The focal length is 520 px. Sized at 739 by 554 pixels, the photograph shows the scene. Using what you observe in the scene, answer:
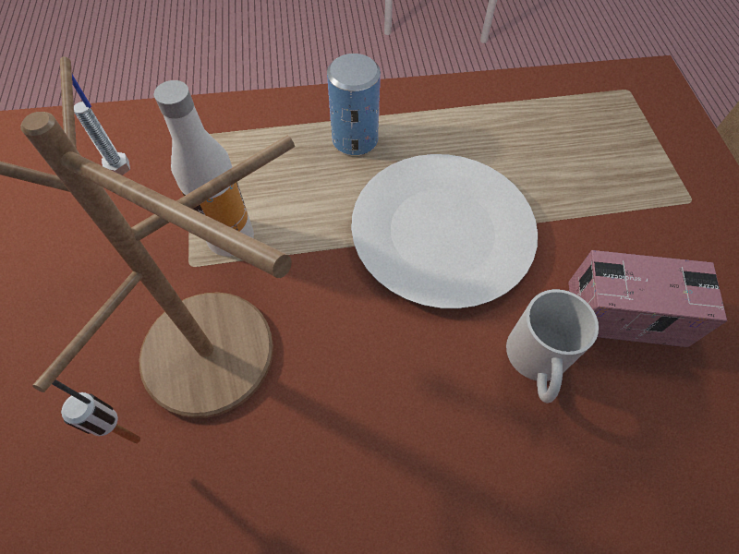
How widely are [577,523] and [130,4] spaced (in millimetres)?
2424

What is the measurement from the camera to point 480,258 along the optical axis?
642mm

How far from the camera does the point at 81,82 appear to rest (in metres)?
1.894

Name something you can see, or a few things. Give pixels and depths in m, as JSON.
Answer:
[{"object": "screwdriver", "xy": [94, 417], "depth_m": 0.395}, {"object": "mug", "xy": [558, 331], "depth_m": 0.591}, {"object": "box", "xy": [650, 297], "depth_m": 0.538}, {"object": "bolt", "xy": [102, 140], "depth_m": 0.403}]

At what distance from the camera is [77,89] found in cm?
36.4

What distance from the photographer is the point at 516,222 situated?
0.658m

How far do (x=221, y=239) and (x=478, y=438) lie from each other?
0.415m

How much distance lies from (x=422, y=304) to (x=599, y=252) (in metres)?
0.202

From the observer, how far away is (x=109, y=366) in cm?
57.5

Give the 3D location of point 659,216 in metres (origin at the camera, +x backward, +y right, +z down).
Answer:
(-0.681, 0.382, -0.080)

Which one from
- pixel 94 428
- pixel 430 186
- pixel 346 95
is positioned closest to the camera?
pixel 94 428

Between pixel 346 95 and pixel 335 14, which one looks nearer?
pixel 346 95

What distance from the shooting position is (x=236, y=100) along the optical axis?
778 mm

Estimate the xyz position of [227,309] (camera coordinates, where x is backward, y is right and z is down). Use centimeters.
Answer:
(-59.4, -16.3, 3.8)

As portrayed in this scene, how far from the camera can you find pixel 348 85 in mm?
621

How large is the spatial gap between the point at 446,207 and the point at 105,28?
1995 millimetres

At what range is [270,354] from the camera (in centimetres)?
57.1
